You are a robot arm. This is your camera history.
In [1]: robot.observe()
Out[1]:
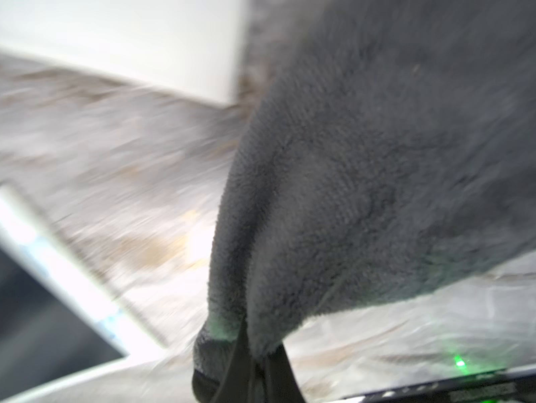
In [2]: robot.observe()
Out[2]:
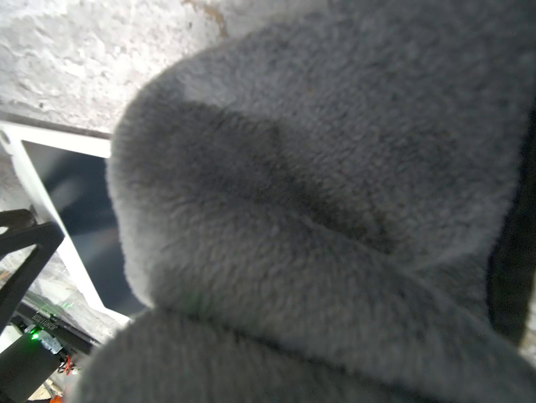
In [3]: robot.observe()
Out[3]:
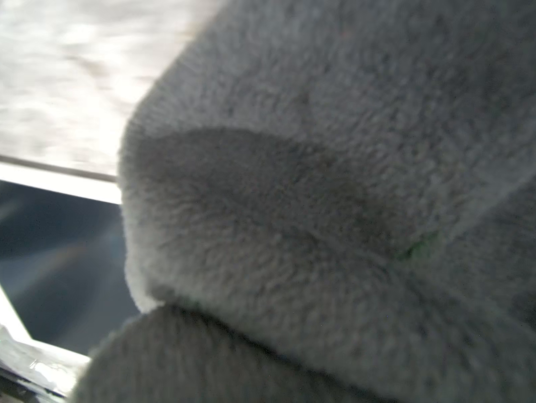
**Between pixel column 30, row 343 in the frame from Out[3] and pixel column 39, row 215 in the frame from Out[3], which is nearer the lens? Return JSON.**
{"value": "pixel column 39, row 215 in the frame from Out[3]"}

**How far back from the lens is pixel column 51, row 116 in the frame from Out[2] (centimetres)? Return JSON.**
{"value_cm": 10.9}

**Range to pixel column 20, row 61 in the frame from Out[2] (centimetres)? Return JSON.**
{"value_cm": 10.0}

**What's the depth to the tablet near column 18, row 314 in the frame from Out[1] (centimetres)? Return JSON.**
{"value_cm": 17.3}

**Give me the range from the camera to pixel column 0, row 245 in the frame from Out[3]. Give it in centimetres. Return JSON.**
{"value_cm": 12.0}

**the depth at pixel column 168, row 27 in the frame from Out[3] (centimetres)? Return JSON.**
{"value_cm": 6.2}

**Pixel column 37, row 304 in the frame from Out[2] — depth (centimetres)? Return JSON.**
{"value_cm": 29.0}

